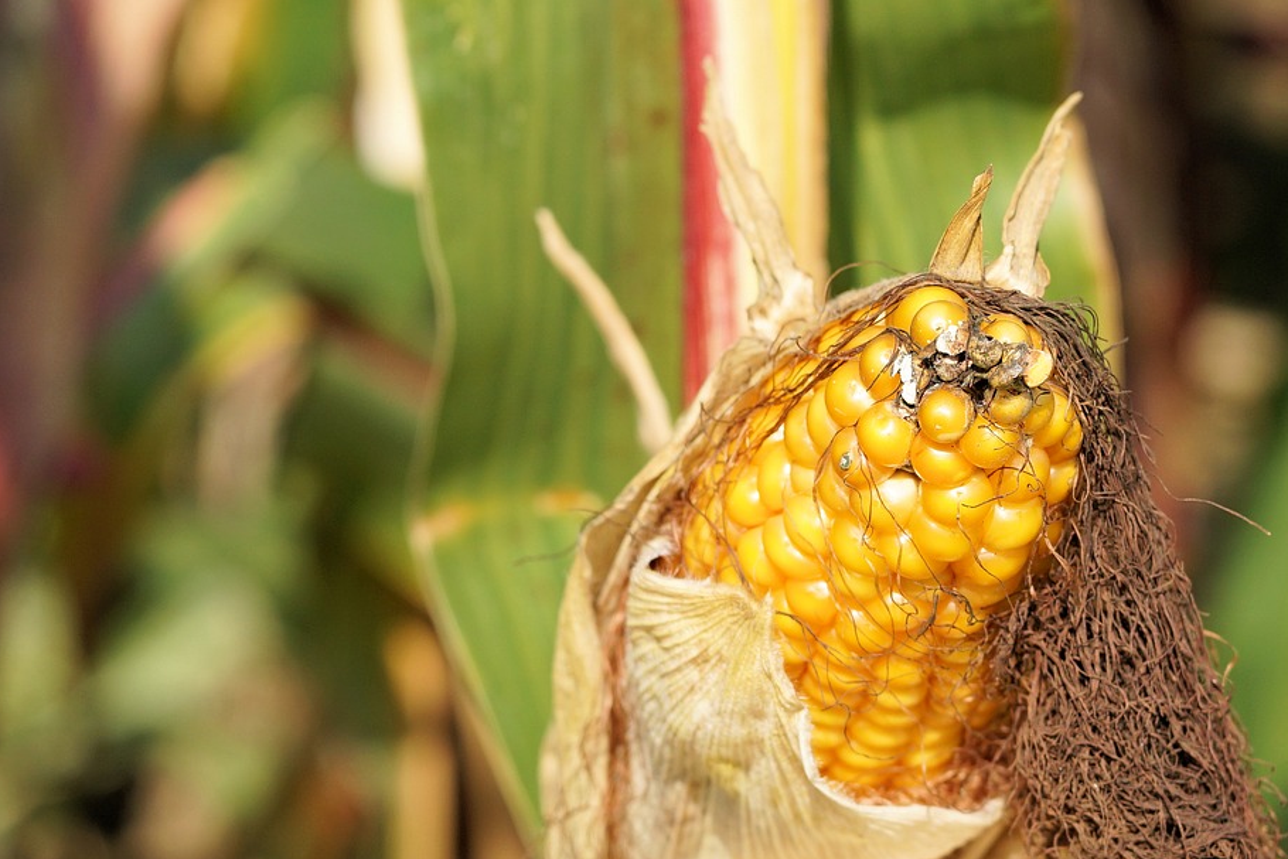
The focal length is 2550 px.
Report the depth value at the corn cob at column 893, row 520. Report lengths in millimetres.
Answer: The corn cob at column 893, row 520 sits about 285 mm away.
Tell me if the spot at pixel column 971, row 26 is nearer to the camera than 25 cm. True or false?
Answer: false
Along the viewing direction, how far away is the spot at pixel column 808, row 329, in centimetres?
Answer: Around 30.5 cm.
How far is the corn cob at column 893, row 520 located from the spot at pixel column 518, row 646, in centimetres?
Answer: ~11.2 cm
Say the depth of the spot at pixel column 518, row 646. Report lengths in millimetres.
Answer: That's 385 mm.
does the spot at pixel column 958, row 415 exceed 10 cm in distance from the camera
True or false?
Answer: true
